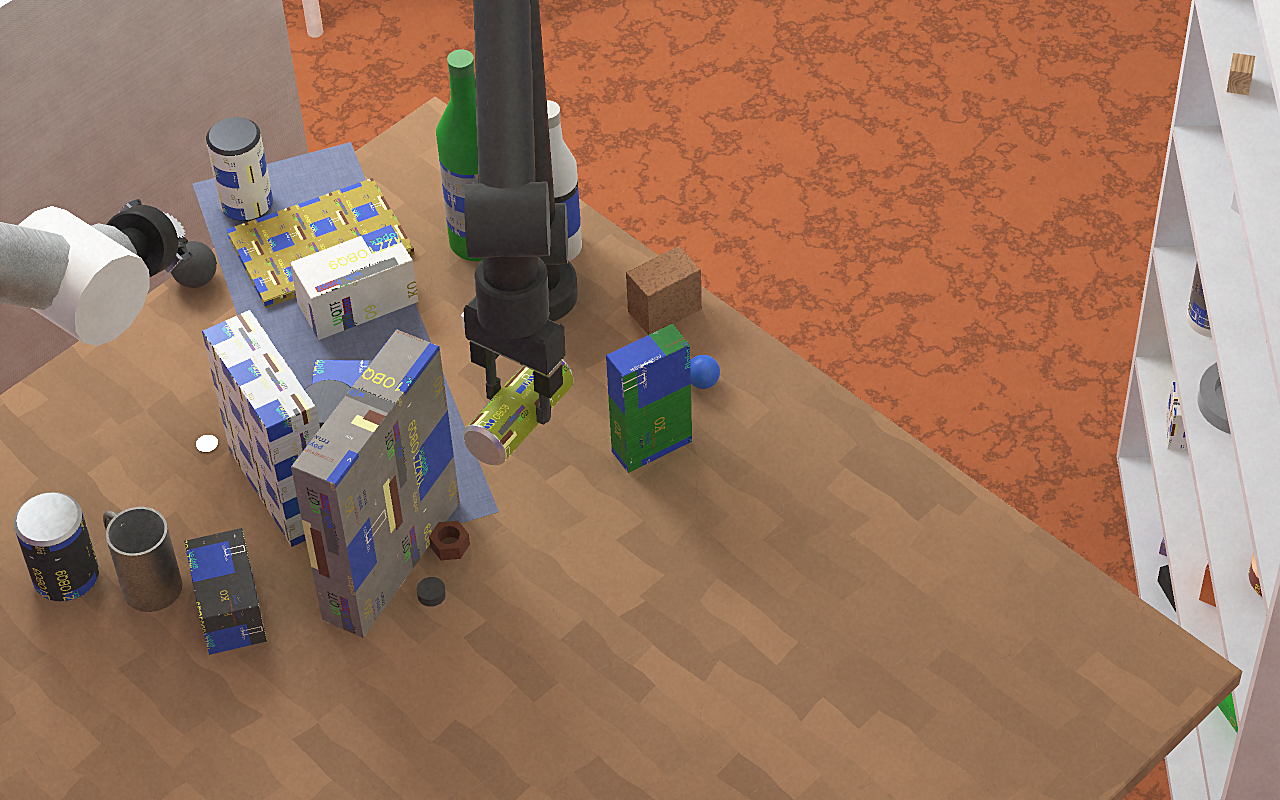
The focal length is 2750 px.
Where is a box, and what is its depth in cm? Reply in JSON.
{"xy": [664, 290], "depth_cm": 321.8}
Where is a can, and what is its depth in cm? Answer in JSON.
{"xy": [56, 546], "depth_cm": 295.9}
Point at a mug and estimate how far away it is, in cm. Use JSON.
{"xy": [143, 558], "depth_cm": 295.2}
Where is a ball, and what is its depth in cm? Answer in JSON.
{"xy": [196, 266], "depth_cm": 329.3}
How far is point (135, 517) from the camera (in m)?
3.00
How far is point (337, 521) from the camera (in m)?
2.84
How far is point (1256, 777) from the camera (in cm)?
335.4
